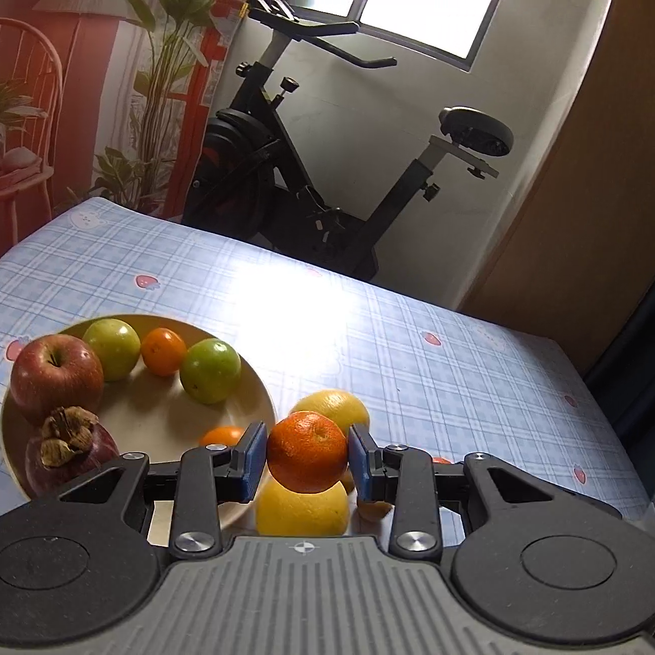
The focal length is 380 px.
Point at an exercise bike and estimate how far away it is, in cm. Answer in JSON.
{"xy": [236, 198], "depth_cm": 114.3}
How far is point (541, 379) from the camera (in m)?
0.489
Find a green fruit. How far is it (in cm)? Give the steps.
Location: (210, 367)
Endpoints: (198, 401), (223, 342)
Apparent size = sqrt((223 - 198)**2 + (401 - 342)**2) = 64 px
Real size ~ 4.7 cm
Distance = focal length * real size / apparent size = 380 * 4.7 / 64 = 27.9 cm
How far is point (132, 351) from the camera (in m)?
0.252
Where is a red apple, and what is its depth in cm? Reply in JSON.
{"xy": [56, 372], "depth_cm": 18.5}
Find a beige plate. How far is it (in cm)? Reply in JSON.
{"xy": [149, 414], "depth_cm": 25.0}
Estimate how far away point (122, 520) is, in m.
0.062
